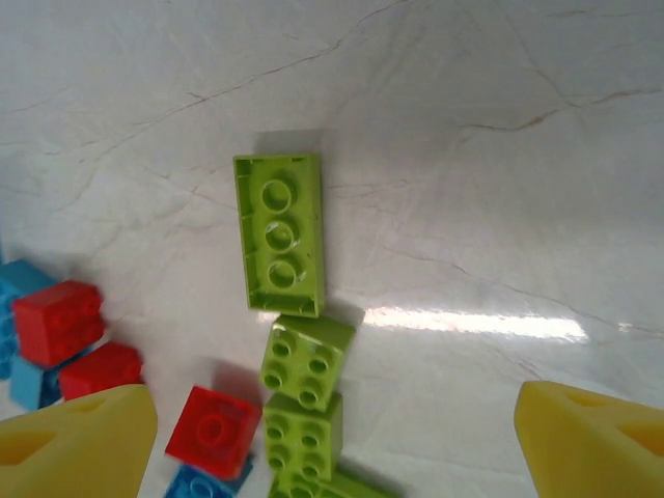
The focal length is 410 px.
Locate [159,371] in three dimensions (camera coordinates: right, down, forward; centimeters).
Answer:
(-9.1, 6.6, 21.9)

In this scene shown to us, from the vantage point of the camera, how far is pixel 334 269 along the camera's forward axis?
0.170 m

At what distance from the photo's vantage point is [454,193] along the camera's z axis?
147 mm

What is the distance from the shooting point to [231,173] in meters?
0.173

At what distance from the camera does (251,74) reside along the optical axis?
0.519 ft

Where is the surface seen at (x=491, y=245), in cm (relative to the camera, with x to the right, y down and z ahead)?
(6.0, -0.2, 14.9)

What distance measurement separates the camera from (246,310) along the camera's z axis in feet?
0.624

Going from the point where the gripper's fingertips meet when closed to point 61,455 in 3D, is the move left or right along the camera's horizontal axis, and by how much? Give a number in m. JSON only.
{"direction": "left", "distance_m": 0.043}

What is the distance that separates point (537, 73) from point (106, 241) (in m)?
0.202

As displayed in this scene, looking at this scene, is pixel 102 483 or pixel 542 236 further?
pixel 542 236

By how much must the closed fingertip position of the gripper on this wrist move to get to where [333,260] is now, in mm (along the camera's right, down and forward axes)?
(1, -31, 77)

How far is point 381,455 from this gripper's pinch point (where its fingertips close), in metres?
0.117

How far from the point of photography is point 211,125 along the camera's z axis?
170mm

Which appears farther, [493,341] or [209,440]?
[209,440]

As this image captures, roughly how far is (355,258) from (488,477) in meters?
0.112

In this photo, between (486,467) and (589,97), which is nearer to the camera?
(589,97)

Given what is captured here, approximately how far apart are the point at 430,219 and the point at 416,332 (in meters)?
0.048

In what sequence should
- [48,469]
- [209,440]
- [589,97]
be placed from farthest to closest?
[209,440]
[589,97]
[48,469]

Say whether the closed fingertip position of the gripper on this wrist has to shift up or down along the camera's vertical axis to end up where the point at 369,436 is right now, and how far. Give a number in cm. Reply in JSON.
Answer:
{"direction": "down", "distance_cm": 5.1}

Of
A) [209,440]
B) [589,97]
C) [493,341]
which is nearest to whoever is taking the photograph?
[589,97]

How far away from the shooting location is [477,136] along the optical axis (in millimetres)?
140

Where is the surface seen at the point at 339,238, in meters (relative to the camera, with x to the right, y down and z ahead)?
(0.005, -0.005, 0.166)

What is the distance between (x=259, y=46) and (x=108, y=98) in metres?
0.078

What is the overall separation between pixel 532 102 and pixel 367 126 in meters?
0.055

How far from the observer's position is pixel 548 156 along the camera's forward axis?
13.5 cm

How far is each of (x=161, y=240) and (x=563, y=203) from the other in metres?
0.170

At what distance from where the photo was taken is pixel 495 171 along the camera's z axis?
141 millimetres
